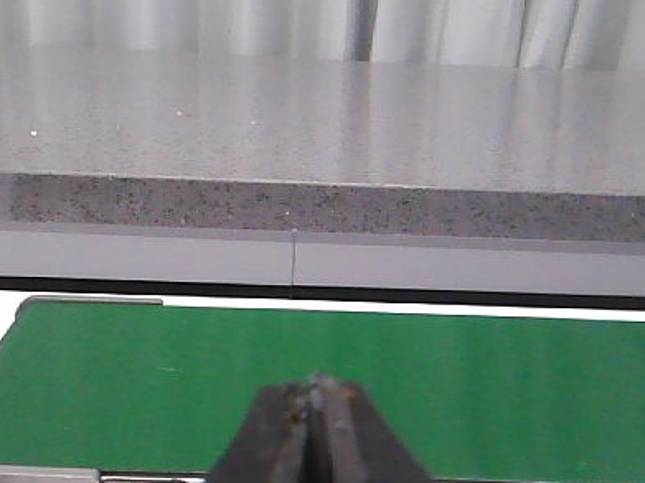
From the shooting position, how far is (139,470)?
1.027 feet

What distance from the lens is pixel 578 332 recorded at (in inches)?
17.55

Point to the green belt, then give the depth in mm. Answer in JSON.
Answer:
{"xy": [467, 389], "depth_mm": 383}

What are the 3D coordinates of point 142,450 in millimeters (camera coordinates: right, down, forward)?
(-73, 85, 325)

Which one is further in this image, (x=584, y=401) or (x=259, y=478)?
(x=584, y=401)

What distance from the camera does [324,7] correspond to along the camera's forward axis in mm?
1048

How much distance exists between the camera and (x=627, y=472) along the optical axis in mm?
329

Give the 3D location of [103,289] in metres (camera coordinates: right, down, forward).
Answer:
(-0.172, 0.038, 0.631)

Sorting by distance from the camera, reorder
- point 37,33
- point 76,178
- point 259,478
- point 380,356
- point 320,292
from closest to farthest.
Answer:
point 259,478, point 380,356, point 76,178, point 320,292, point 37,33

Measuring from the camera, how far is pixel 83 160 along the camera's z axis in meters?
0.613

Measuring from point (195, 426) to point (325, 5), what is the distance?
0.802 metres

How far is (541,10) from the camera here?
1078mm

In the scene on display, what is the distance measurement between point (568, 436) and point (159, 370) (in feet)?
0.619

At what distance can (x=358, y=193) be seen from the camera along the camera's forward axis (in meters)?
0.599

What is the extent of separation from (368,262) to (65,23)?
60.4cm

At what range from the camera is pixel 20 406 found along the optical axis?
1.152 feet

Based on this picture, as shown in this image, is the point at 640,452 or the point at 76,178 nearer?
the point at 640,452

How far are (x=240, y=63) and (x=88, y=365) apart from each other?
0.713 m
